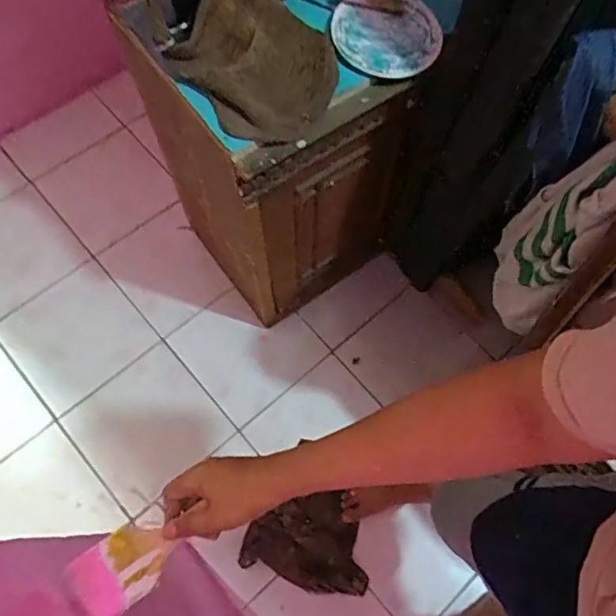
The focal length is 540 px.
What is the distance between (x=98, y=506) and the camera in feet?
4.00

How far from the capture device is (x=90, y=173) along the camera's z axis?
175.2 cm

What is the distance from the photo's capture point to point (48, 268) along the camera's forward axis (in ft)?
4.78

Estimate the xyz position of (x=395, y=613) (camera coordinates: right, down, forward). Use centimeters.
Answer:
(18.9, 65.5, 114.2)

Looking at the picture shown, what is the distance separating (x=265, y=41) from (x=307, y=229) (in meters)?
0.43

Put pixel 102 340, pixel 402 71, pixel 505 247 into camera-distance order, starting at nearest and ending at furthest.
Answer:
pixel 402 71
pixel 505 247
pixel 102 340

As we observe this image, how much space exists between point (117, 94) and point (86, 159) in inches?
9.86

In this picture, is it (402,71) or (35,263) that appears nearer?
(402,71)

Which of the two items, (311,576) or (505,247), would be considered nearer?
(505,247)

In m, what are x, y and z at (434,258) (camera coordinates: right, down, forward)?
(0.291, -0.113, 1.227)

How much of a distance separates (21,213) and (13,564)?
1.16 m

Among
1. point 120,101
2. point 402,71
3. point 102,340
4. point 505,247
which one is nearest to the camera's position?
point 402,71

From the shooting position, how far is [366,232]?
3.957 ft

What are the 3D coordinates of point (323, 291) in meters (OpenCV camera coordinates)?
(0.041, -0.042, 1.395)

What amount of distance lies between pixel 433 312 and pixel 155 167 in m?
0.99

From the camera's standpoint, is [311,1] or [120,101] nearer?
[311,1]

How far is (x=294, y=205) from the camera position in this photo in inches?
40.54

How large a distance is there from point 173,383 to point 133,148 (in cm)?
81.6

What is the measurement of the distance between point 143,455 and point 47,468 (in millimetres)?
212

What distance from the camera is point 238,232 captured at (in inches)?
43.65

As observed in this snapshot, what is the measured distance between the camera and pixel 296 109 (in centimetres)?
77.1

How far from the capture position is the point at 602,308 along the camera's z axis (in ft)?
2.20

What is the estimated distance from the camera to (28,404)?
130.2cm
